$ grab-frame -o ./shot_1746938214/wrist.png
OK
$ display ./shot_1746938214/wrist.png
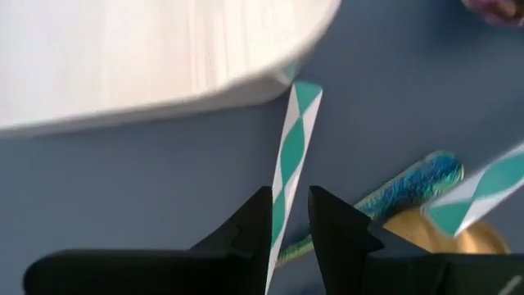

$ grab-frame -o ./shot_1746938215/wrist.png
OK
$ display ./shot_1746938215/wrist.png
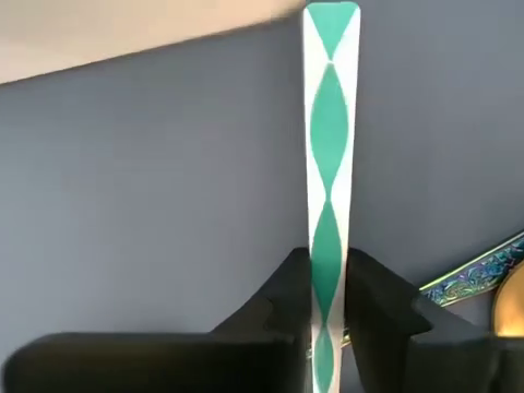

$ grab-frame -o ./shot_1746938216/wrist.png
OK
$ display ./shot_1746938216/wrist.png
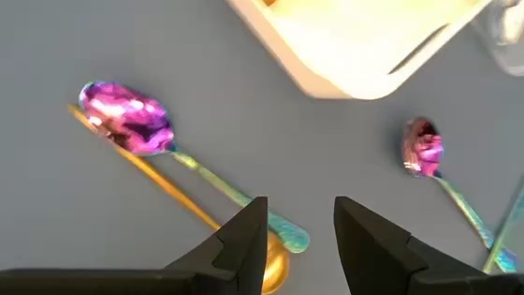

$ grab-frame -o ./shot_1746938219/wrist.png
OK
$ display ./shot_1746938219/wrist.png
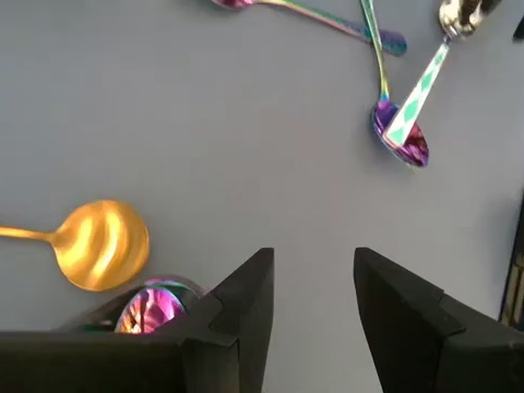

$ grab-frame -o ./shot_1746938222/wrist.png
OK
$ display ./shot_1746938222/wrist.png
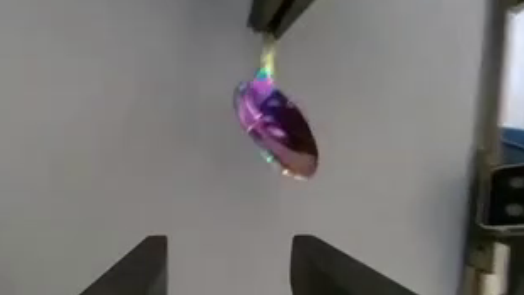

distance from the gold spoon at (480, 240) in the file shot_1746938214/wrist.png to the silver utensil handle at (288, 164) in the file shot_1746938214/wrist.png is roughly eight centimetres
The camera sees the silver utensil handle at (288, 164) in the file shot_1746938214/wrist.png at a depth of thirteen centimetres.
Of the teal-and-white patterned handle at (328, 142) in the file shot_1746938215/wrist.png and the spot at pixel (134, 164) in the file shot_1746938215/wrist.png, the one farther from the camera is the spot at pixel (134, 164) in the file shot_1746938215/wrist.png.
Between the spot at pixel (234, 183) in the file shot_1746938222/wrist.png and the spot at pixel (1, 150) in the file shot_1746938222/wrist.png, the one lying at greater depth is the spot at pixel (234, 183) in the file shot_1746938222/wrist.png.
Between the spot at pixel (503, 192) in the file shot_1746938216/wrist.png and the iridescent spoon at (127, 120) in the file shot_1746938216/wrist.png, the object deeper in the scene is the spot at pixel (503, 192) in the file shot_1746938216/wrist.png.
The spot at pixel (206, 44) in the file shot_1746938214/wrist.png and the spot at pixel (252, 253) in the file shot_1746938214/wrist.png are twelve centimetres apart.
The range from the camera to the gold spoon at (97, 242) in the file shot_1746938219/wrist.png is nineteen centimetres.
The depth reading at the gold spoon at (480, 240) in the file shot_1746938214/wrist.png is eleven centimetres.
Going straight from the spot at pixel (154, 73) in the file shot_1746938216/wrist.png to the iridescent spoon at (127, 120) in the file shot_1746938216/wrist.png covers five centimetres.
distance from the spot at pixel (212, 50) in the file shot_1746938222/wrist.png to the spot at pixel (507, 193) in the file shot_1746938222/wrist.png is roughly twenty-one centimetres
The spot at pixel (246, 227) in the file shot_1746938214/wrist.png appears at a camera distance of seven centimetres.
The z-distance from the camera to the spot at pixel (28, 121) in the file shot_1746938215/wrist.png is eleven centimetres.
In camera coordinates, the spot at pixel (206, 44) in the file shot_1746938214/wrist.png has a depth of fourteen centimetres.
